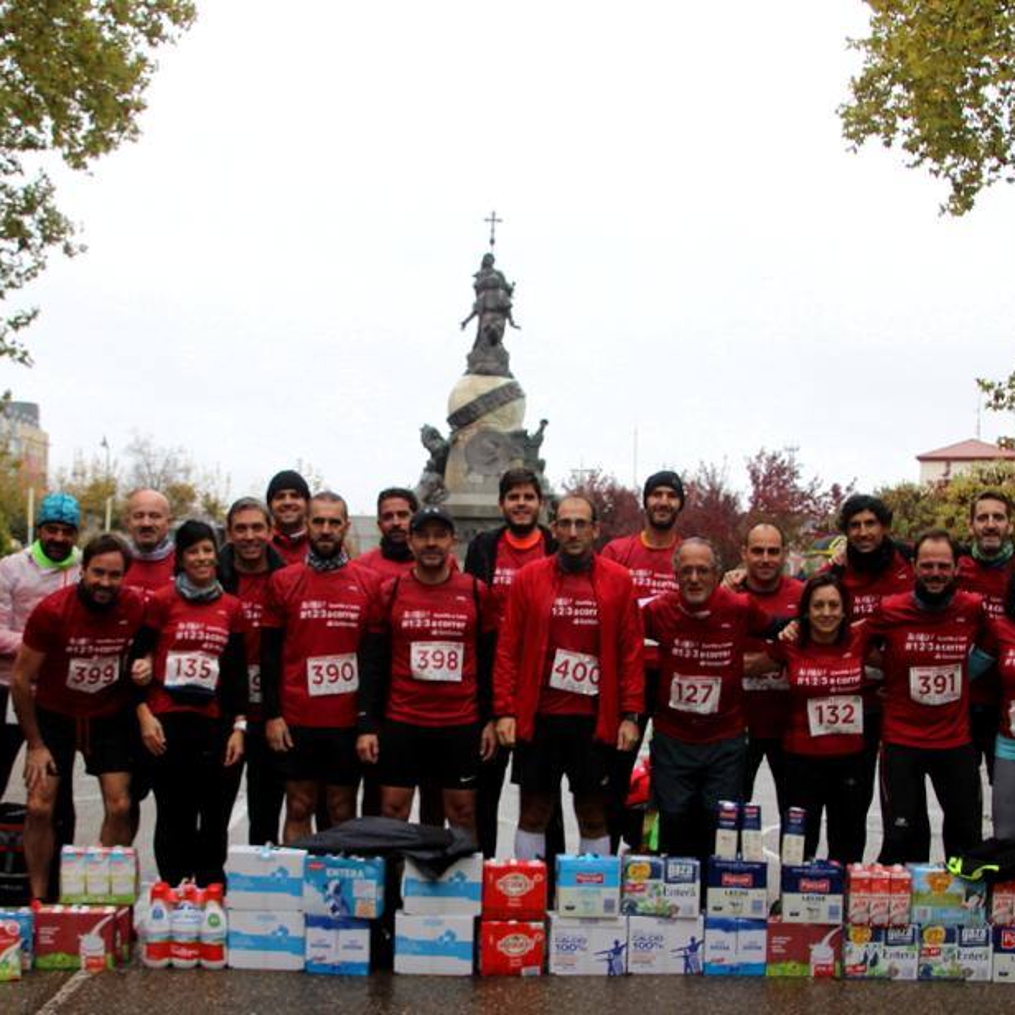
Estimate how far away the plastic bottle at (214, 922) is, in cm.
622.3
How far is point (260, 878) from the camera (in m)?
6.203
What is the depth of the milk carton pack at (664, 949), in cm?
626.2
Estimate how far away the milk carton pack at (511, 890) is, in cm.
616.8
